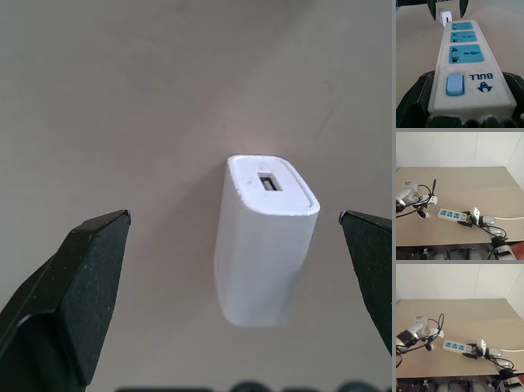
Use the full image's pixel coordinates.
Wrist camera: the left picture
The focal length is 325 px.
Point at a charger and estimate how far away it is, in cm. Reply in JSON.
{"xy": [262, 237], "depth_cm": 9.3}
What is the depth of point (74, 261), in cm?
6.8
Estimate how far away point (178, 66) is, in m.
0.109
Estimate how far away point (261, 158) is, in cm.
12.2
